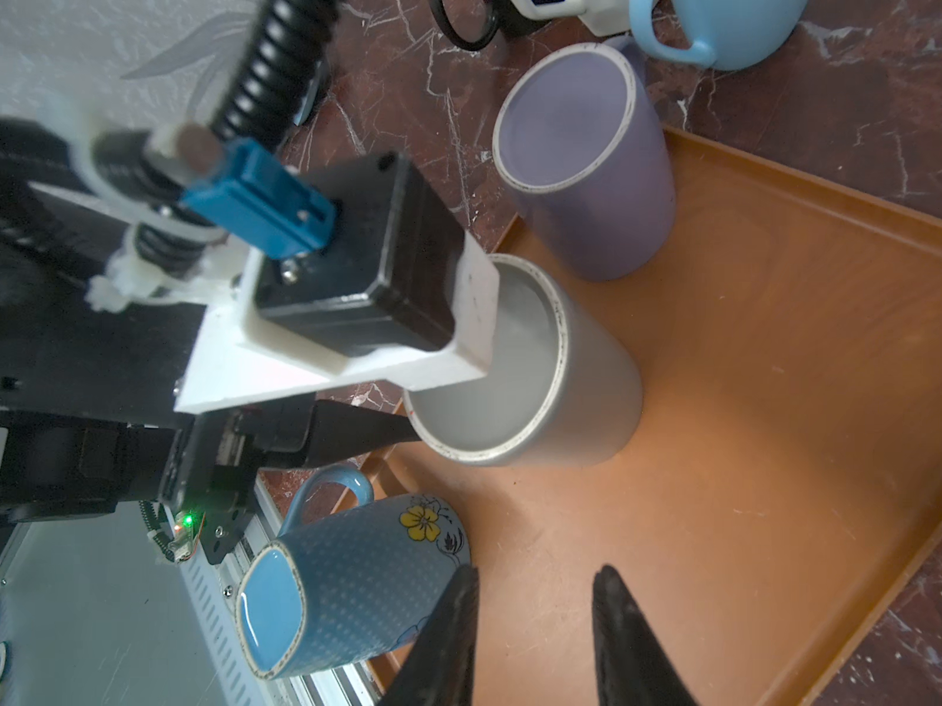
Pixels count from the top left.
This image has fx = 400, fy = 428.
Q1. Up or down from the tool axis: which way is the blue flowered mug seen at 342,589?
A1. Go down.

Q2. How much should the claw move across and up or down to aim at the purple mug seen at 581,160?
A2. Slide 2.6 cm right and 8.0 cm up.

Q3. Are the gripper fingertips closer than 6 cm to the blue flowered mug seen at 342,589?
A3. no

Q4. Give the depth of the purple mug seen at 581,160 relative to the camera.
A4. 18.2 cm or so.

